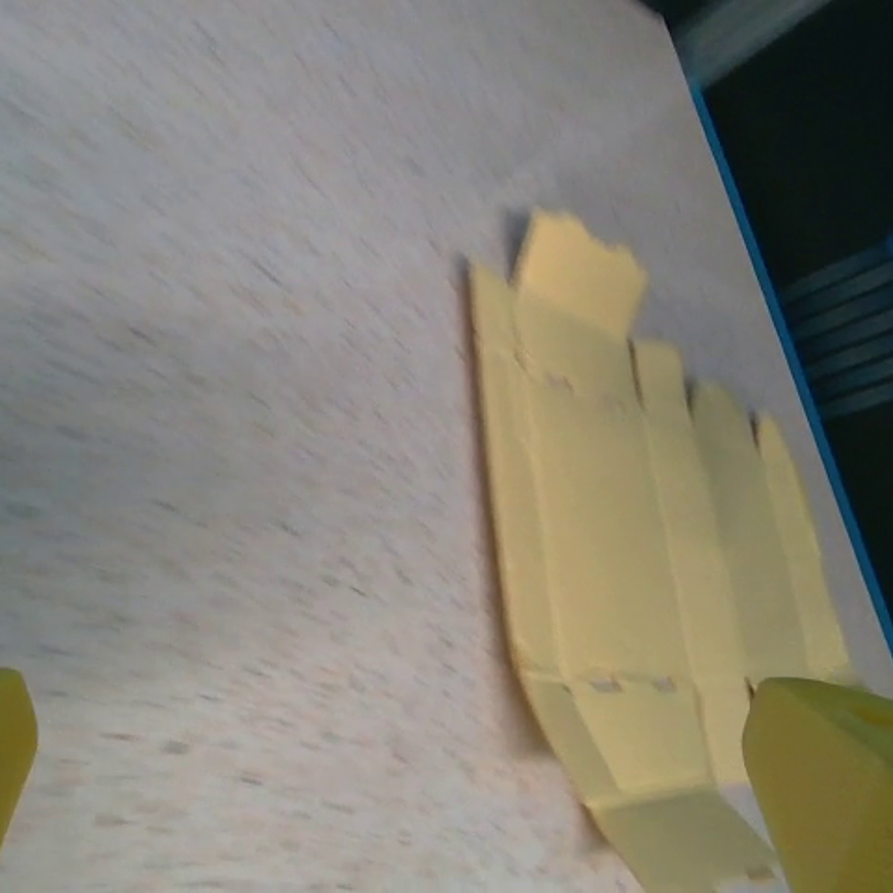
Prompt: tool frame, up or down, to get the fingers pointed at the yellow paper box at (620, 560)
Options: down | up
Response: down

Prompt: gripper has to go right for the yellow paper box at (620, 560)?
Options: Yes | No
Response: Yes

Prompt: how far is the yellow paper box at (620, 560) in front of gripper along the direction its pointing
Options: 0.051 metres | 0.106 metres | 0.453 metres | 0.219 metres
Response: 0.219 metres

